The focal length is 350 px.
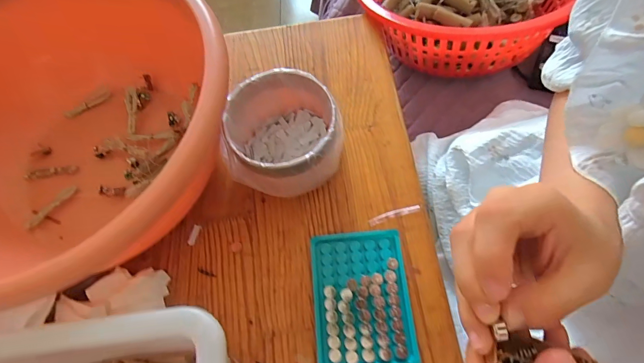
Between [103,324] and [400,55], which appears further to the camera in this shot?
[400,55]

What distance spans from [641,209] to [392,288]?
209 mm

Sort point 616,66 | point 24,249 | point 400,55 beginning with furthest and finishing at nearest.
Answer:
point 400,55, point 24,249, point 616,66

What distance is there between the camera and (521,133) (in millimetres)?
370

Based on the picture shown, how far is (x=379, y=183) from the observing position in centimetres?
40.5

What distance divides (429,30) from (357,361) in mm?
386

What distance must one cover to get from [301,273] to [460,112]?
1.155ft

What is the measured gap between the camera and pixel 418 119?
0.550 metres

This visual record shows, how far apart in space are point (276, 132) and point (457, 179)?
21.7 cm

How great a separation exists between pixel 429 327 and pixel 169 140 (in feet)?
1.169

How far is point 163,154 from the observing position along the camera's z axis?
1.371ft

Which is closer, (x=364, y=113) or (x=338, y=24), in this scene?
(x=364, y=113)

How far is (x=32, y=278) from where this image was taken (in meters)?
0.239

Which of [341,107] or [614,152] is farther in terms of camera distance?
[341,107]

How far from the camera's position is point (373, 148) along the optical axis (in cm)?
42.1

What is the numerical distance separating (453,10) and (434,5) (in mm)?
30

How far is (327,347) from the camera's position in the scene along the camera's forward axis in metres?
0.331

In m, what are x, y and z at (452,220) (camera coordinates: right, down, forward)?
(0.154, 0.046, 0.407)

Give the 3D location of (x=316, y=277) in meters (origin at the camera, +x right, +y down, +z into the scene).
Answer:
(-0.005, 0.099, 0.358)

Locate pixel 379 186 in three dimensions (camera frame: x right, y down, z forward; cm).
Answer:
(6.8, 0.6, 40.4)

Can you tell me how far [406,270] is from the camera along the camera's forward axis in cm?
36.4

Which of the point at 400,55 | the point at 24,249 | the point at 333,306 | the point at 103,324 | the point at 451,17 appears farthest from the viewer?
the point at 400,55

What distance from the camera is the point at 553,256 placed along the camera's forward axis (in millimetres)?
168
